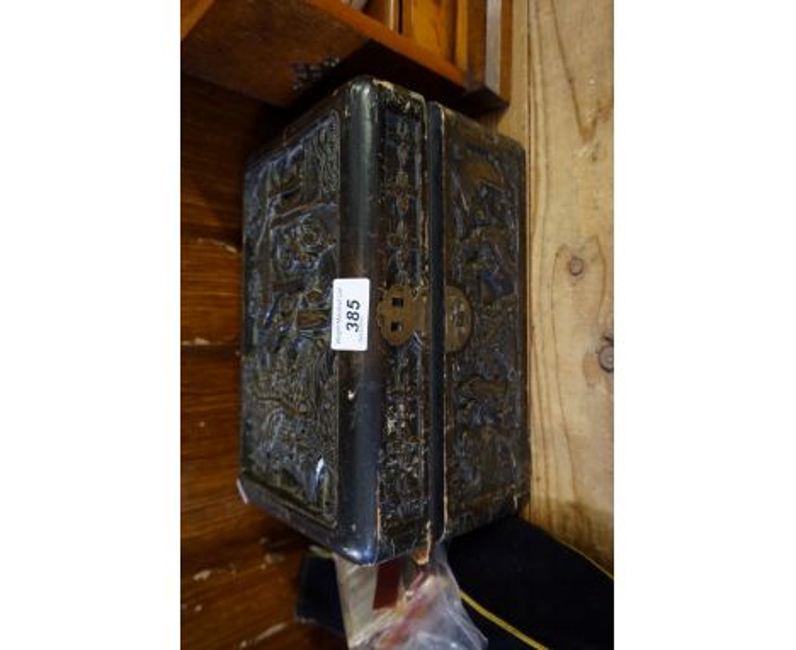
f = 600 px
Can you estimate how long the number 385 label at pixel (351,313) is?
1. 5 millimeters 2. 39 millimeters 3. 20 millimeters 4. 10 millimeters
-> 2
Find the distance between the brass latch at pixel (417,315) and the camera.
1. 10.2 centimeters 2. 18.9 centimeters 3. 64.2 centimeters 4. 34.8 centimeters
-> 4
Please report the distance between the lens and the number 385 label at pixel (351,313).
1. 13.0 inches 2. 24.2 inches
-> 1
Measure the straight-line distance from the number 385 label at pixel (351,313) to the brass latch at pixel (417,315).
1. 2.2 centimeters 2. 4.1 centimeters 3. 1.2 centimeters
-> 2
